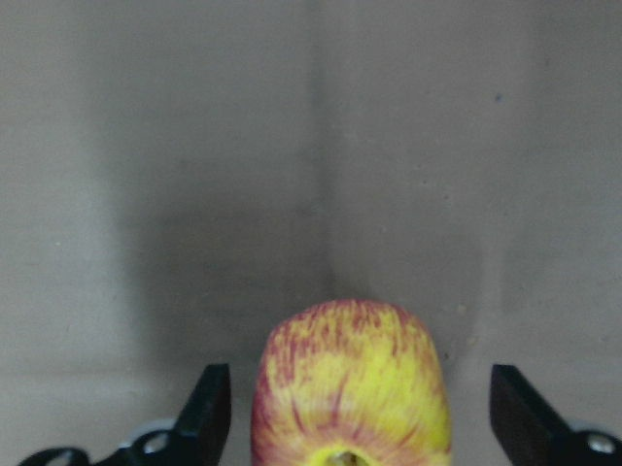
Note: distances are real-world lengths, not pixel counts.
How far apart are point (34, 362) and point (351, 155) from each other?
15.8 cm

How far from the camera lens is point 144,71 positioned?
0.157 meters

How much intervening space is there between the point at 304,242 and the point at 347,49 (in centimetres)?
7.0

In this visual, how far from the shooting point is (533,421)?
11.0cm

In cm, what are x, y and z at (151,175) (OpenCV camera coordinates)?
(-6.2, -2.1, 16.7)

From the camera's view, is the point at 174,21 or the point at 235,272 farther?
the point at 235,272

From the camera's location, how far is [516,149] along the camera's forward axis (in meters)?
0.161

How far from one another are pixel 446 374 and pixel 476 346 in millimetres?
17

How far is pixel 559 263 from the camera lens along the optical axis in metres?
0.172

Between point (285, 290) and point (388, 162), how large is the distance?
0.207 ft

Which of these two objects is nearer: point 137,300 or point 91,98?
point 91,98

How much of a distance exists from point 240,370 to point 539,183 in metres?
0.137

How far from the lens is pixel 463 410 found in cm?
19.0

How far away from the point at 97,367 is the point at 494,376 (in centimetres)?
15.6

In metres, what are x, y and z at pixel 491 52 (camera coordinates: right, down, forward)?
(0.058, -0.060, 0.152)

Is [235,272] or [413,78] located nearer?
[413,78]

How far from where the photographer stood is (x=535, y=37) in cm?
15.0

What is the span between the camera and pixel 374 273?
0.573 ft

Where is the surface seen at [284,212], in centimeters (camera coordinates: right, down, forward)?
(-1.3, -0.8, 16.9)

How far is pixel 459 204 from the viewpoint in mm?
167

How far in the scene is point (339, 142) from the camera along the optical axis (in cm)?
16.2
